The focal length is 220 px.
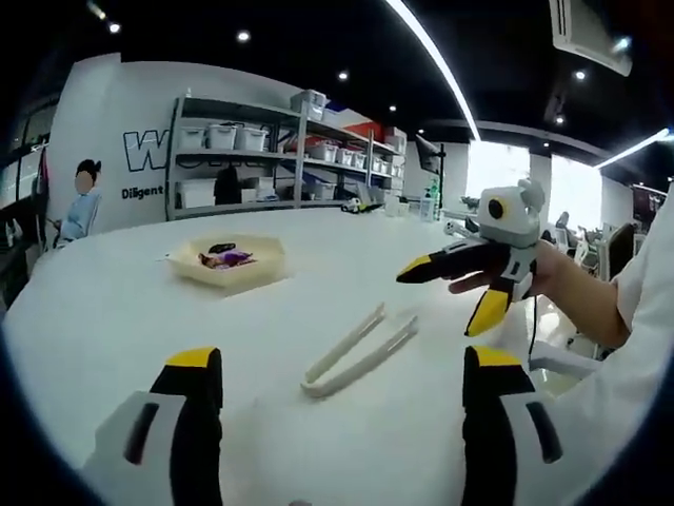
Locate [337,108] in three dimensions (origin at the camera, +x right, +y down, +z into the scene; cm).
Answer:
(-6.9, -253.1, 332.0)

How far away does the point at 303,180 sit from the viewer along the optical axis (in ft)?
10.577

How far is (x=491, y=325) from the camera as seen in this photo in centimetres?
15.3

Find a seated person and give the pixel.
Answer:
(79, 200)

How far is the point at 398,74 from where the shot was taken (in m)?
2.506

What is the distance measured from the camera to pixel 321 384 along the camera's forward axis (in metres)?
0.142

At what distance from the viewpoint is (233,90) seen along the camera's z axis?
2.030 metres

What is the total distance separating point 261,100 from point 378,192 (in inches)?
95.88

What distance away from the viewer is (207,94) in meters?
1.819

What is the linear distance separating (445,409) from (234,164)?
9.249ft

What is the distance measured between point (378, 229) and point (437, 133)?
17.644 ft

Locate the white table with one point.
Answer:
[126,316]

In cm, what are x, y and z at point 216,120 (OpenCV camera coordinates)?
(-145.5, -153.0, 195.2)

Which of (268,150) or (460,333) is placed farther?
(268,150)

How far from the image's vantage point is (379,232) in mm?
771

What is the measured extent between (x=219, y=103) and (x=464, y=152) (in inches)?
206.06

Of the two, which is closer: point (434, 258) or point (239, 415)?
point (239, 415)

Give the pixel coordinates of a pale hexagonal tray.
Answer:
(252, 276)

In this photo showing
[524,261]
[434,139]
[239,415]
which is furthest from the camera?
[434,139]

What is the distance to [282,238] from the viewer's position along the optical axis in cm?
58.1
